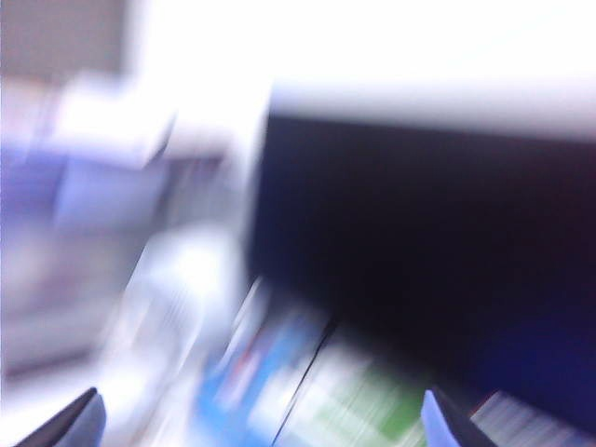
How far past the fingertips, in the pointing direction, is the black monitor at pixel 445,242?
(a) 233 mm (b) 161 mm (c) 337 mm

c

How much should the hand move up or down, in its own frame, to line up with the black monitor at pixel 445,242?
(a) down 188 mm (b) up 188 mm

a

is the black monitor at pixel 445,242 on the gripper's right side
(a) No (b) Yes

b

